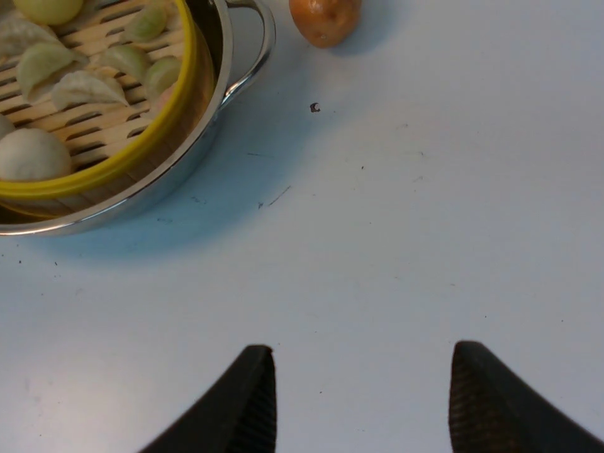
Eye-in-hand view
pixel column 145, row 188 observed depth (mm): 395
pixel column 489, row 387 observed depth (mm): 90
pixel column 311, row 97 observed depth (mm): 488
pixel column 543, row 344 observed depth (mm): 383
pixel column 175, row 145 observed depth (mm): 425
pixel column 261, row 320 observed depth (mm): 420
